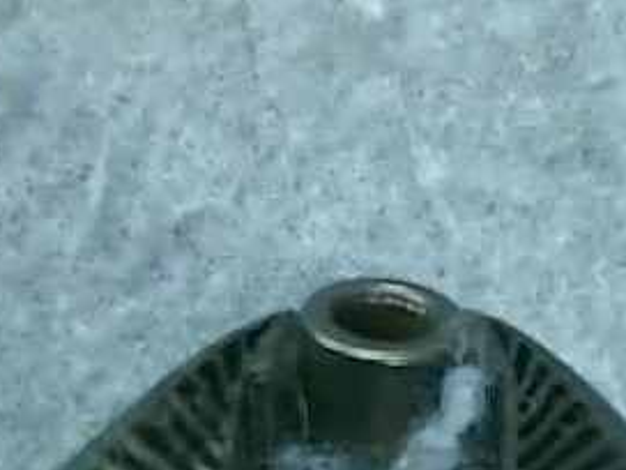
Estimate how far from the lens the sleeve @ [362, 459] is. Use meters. 0.114 meters or so.
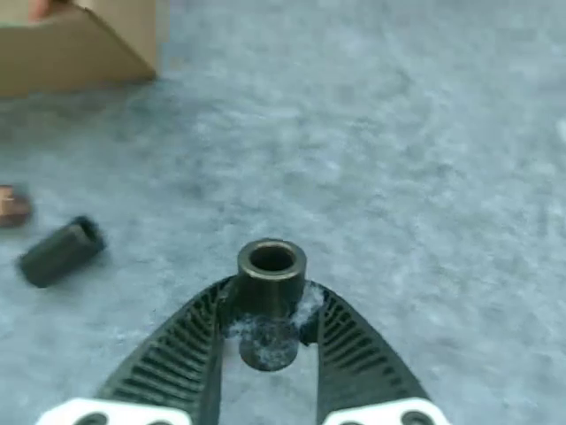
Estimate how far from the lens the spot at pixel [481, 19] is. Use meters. 0.167 meters or so.
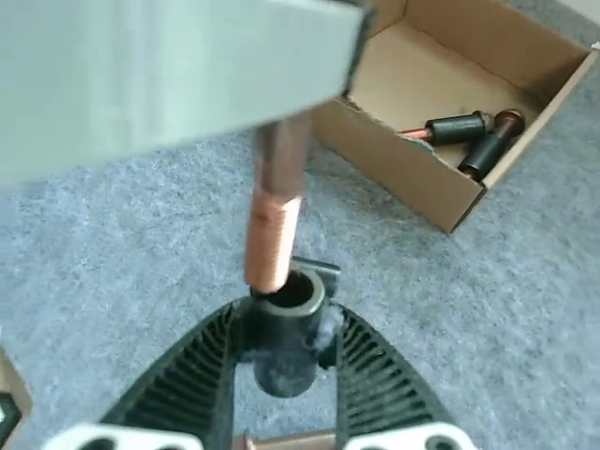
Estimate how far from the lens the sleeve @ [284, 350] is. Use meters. 0.108 meters or so.
